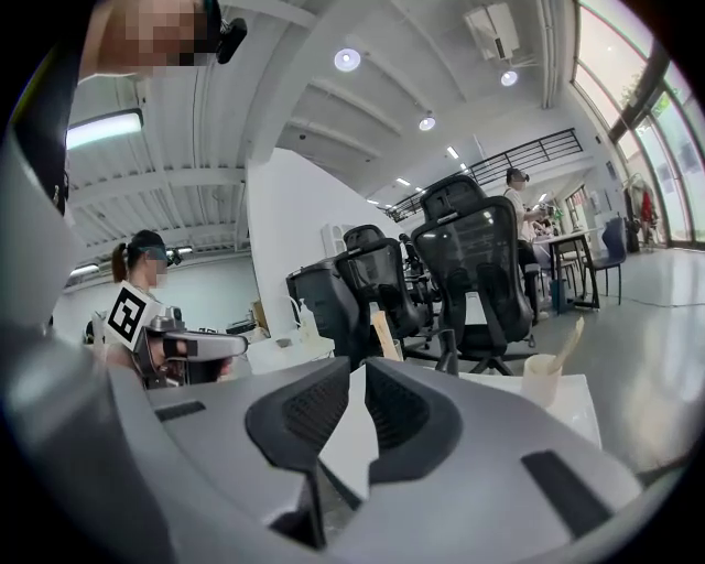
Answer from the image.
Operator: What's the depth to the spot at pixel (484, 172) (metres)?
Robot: 4.004
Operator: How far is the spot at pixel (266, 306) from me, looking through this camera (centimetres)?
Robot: 147.4
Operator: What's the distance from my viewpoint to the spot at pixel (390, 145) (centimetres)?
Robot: 523.6
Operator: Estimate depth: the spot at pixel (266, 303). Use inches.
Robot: 58.3
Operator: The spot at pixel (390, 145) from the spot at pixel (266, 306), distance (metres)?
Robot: 6.824
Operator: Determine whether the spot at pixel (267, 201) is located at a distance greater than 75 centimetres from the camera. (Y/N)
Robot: Y
